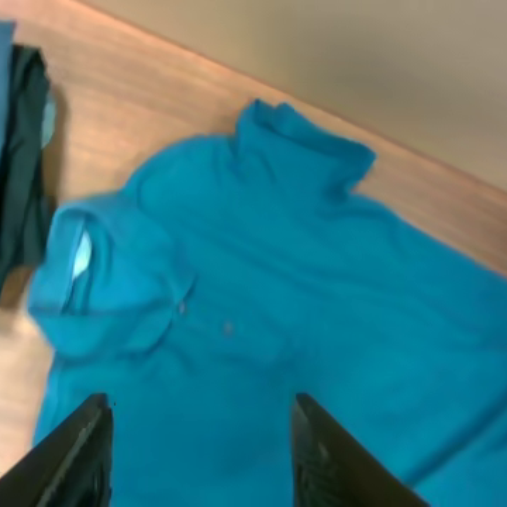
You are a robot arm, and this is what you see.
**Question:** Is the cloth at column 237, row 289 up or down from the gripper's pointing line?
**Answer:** Down

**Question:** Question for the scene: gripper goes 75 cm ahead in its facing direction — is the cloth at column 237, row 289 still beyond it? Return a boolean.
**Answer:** False

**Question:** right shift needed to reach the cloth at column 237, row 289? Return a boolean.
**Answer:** True

